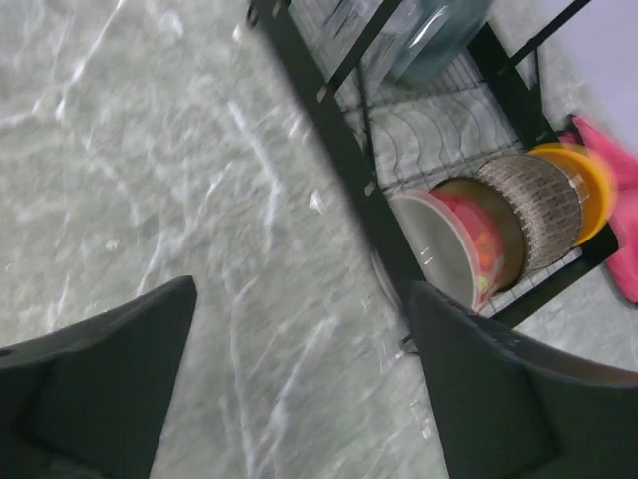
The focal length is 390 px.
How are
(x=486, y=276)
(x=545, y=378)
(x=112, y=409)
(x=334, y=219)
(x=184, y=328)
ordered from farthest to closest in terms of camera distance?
(x=334, y=219) → (x=486, y=276) → (x=184, y=328) → (x=112, y=409) → (x=545, y=378)

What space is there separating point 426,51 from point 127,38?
289mm

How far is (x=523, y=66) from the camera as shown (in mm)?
482

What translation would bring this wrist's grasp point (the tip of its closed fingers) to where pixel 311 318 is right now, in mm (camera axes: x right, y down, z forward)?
(1, 48, 185)

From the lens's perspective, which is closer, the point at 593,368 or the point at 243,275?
the point at 593,368

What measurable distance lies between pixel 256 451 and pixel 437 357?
22.0 cm

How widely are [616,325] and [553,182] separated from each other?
0.924 feet

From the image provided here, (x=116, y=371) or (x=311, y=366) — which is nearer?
(x=116, y=371)

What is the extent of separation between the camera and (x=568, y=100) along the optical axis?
627 mm

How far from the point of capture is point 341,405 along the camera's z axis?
1.050ft

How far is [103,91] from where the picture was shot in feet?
1.071

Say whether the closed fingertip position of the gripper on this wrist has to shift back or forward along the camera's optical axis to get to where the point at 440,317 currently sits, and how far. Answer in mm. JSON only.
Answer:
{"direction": "back", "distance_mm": 35}

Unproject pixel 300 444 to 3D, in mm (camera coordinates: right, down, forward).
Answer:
(-13, 155, 298)

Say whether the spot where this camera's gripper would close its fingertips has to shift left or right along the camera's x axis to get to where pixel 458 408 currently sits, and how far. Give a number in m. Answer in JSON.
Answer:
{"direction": "right", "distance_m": 0.042}

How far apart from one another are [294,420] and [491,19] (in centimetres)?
65.3

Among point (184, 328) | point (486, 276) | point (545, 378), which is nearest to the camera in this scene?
point (545, 378)

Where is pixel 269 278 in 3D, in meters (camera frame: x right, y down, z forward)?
(-0.041, 0.031, 0.331)

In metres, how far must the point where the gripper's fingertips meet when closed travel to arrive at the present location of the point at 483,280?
0.169

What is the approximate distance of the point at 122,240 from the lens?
0.967 feet

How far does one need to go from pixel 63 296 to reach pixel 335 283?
211 mm

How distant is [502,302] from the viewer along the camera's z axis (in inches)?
16.03

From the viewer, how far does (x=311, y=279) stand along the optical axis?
34.6cm

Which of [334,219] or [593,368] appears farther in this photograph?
[334,219]

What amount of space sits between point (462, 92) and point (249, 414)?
438mm

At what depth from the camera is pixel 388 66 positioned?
38.5 cm

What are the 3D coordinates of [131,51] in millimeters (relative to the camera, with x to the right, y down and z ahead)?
(-168, -172, 348)

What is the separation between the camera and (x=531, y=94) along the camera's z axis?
460mm
